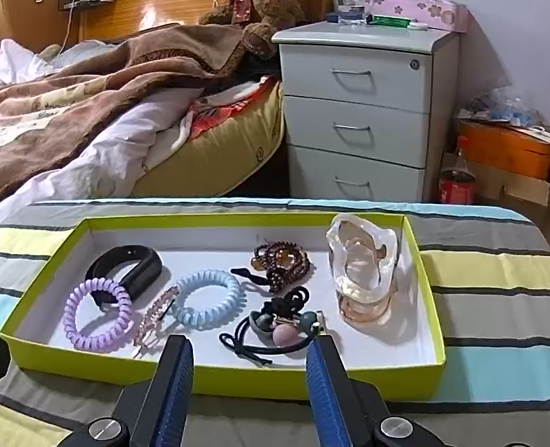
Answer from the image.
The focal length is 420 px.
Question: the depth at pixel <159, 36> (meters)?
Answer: 1.112 m

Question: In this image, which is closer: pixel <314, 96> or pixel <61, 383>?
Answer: Pixel <61, 383>

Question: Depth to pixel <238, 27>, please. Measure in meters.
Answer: 1.189 m

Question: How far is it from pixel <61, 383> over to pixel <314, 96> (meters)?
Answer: 0.928 m

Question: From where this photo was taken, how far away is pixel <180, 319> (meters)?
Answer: 0.276 m

